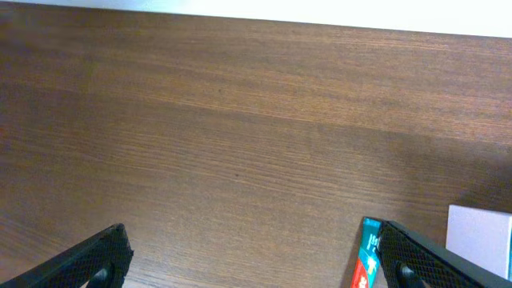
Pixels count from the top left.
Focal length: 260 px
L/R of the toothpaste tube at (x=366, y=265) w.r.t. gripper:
Right
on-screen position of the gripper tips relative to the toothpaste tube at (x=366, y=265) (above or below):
Above
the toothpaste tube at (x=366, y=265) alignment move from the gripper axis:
Right by 0.139 meters and down by 0.206 meters
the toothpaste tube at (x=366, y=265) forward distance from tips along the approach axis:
0.154 meters
